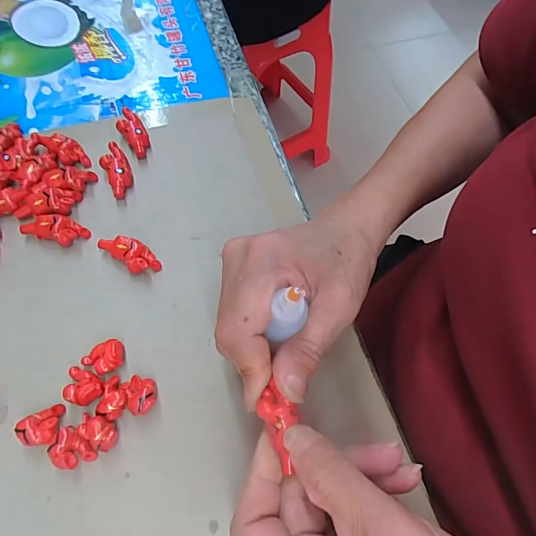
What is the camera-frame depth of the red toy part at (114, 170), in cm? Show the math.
Edges: (108, 142), (130, 188)
Physical span across the view ≈ 3.7 cm
Span in the image = √((130 - 108)² + (188 - 142)²) = 51 px
Focal length ≈ 390 px
Distance = focal length · physical span / span in the image = 390 · 3.7 / 51 = 28.3 cm
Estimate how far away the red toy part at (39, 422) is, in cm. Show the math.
Edges: (14, 430), (65, 409)
Physical span across the view ≈ 3.1 cm
Span in the image = √((65 - 14)² + (430 - 409)²) = 55 px
Distance = focal length · physical span / span in the image = 390 · 3.1 / 55 = 22.0 cm
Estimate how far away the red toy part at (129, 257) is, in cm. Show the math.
Edges: (98, 241), (162, 268)
Physical span across the view ≈ 4.6 cm
Span in the image = √((162 - 98)² + (268 - 241)²) = 69 px
Distance = focal length · physical span / span in the image = 390 · 4.6 / 69 = 26.0 cm
